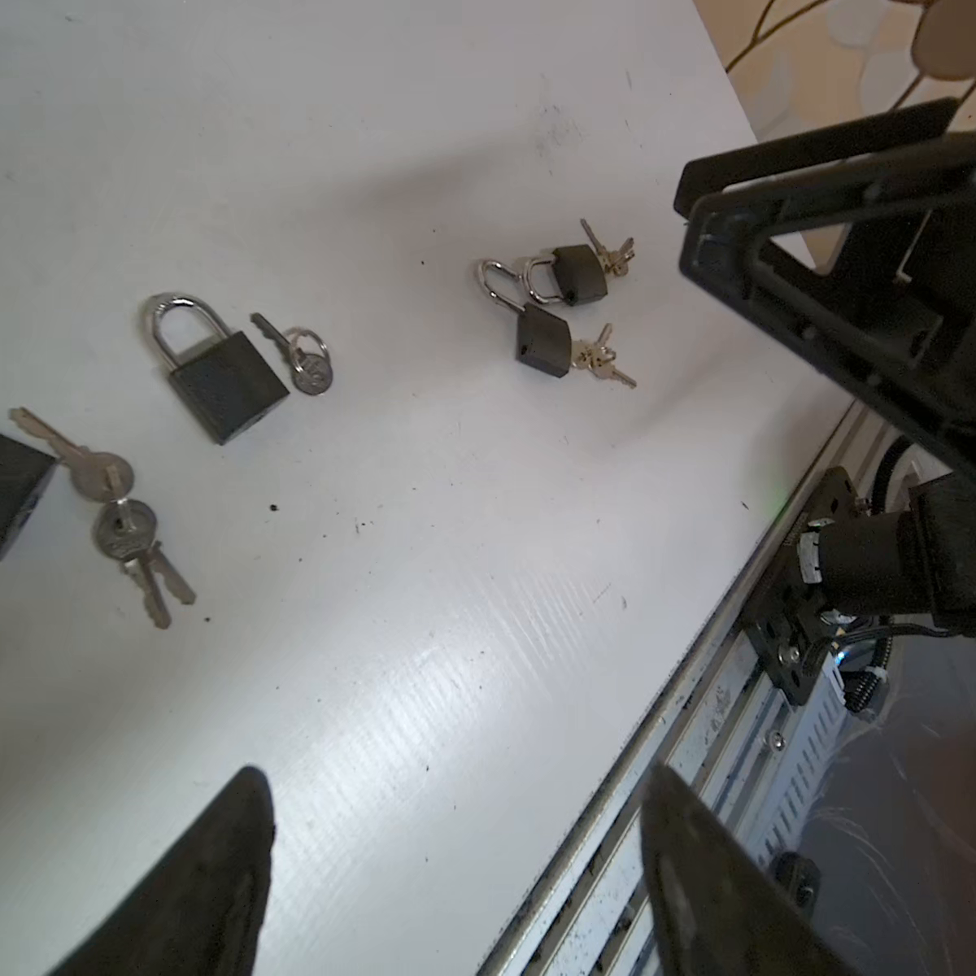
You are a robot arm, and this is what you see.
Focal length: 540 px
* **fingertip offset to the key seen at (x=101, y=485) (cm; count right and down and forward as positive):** [-12, -1, 10]
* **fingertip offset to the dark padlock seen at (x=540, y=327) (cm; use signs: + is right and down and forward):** [5, -3, 23]
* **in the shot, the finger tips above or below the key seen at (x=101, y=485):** below
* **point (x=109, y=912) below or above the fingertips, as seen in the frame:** below
